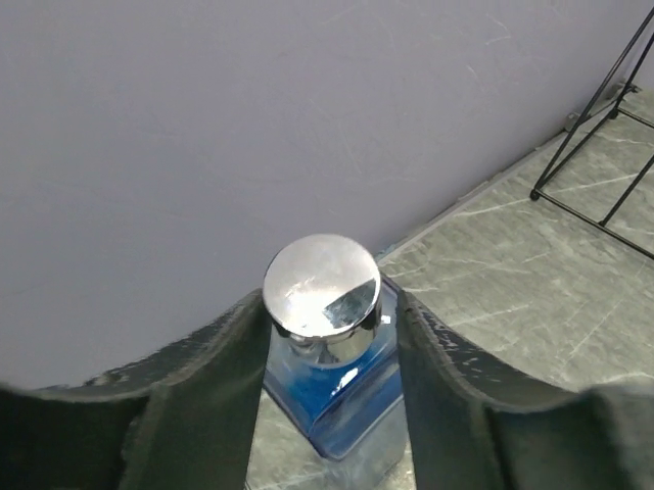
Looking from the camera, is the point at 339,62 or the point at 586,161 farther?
the point at 586,161

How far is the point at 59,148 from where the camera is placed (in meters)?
0.234

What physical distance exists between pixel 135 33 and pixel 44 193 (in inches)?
3.93

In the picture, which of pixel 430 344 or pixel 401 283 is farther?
pixel 401 283

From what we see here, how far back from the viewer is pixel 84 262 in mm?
292

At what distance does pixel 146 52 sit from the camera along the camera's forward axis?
226mm

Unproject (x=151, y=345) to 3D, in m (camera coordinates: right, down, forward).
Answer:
(-0.152, 0.088, 0.391)

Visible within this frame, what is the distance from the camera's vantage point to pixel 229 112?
0.277 meters

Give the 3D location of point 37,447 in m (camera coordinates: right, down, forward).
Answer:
(-0.028, 0.020, 0.044)

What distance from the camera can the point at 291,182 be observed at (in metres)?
0.352

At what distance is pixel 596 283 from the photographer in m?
0.444

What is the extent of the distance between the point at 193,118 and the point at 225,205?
7.7 centimetres

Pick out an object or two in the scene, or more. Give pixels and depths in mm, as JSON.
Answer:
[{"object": "blue square bottle", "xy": [338, 397], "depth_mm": 144}, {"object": "silver cap", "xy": [322, 283], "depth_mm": 128}]

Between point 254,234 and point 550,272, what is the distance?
1.026 feet

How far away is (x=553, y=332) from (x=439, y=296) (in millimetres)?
115

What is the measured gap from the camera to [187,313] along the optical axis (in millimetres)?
388

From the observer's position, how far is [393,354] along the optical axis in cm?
15.0
